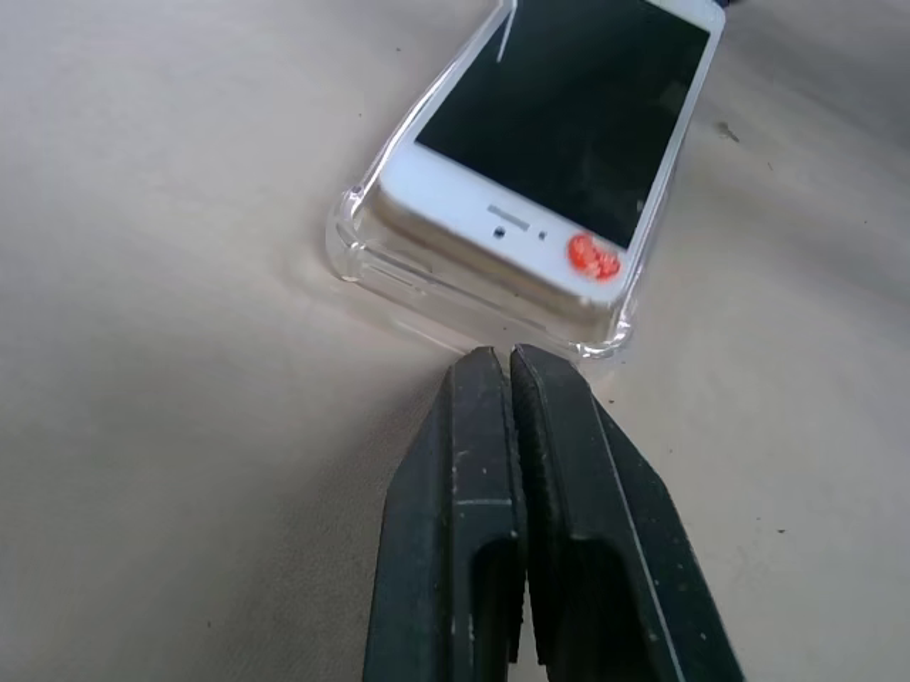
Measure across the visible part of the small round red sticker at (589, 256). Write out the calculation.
Real size ≈ 1.1 cm
Opposite edges: (569, 242), (614, 274)
Size in the image = √((614 - 569)² + (274 - 242)²) = 55 px
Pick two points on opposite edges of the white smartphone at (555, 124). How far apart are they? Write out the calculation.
Real size ≈ 5.7 cm
Opposite edges: (437, 83), (673, 166)
Size in the image = √((673 - 437)² + (166 - 83)²) = 250 px
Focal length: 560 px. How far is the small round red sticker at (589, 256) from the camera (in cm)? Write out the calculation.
Depth = focal length · real size / size in the image = 560 · 1.1 / 55 = 11.2 cm
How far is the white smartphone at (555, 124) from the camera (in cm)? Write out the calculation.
Depth = focal length · real size / size in the image = 560 · 5.7 / 250 = 12.8 cm
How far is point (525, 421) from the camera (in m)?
0.073
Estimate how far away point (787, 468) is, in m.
0.114
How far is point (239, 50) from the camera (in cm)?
12.7
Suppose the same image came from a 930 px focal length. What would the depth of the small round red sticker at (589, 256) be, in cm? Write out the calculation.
Depth = focal length · real size / size in the image = 930 · 1.1 / 55 = 18.6 cm
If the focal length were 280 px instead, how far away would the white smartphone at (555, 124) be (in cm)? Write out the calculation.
Depth = focal length · real size / size in the image = 280 · 5.7 / 250 = 6.4 cm
